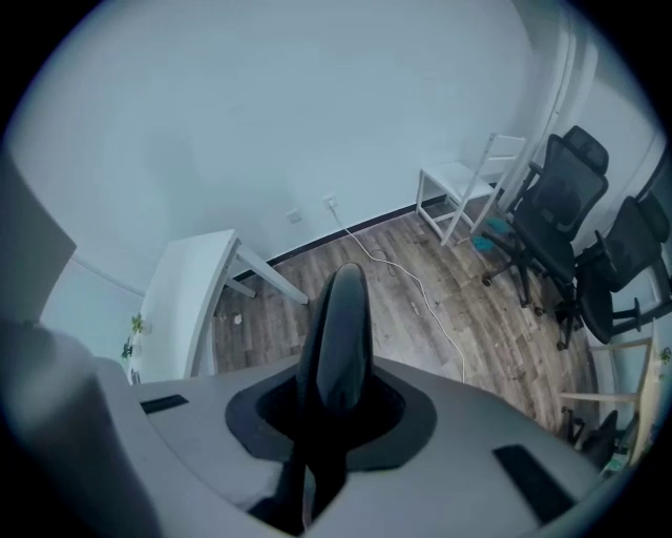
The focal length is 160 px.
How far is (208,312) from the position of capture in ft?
1.285

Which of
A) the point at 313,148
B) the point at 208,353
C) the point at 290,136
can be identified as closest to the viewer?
the point at 290,136

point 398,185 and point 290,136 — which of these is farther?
point 398,185

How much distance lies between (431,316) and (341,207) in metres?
0.942

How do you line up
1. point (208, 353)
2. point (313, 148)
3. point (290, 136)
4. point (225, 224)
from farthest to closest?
point (208, 353), point (225, 224), point (313, 148), point (290, 136)

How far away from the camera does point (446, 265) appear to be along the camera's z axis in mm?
1024

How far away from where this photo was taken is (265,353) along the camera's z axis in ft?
3.298

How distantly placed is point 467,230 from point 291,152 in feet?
4.663

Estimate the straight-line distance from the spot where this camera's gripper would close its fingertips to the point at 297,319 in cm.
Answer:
104.3

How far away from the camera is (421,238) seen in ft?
3.795

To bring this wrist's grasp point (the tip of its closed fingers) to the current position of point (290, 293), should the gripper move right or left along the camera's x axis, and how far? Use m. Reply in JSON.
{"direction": "left", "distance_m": 0.277}

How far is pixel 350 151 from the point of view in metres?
0.735

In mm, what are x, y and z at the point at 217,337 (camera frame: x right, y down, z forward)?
(-1038, 557, 1123)

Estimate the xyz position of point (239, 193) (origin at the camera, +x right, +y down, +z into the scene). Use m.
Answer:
(-0.538, -0.438, 0.736)

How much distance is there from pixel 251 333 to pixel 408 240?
56.13 inches

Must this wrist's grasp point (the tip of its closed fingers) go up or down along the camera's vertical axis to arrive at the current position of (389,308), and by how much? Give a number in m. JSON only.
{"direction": "down", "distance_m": 0.175}

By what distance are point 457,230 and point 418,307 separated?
2.516ft

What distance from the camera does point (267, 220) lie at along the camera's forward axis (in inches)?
37.15

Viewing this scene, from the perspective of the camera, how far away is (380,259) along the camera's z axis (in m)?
1.151

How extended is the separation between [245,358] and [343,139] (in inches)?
61.31

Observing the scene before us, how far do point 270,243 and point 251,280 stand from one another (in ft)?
1.401

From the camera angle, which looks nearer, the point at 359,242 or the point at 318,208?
the point at 318,208

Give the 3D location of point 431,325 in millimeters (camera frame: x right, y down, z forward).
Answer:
(589, 327, 891)

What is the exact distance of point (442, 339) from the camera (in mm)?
839

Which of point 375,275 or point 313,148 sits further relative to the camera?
point 375,275

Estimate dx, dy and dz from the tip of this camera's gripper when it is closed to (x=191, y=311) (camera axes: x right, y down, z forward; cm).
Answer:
(-42.0, 5.8, 25.2)

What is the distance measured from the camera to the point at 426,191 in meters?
1.117
